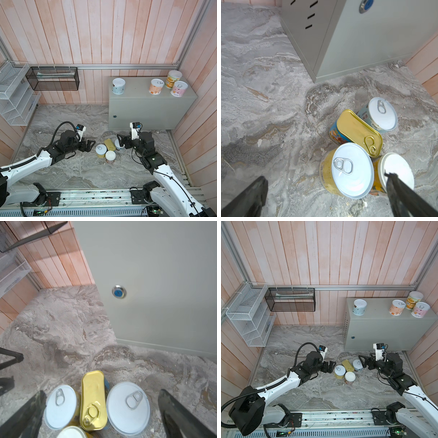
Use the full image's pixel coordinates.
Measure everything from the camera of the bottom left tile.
Where do I need to move, side to side and up and down, to be pointing at the round lock located at x=118, y=292?
35 millimetres to the right, then 43 millimetres up
How far in the gripper's pointing direction does the round lock located at x=118, y=292 lie beyond the fingertips?
159 millimetres
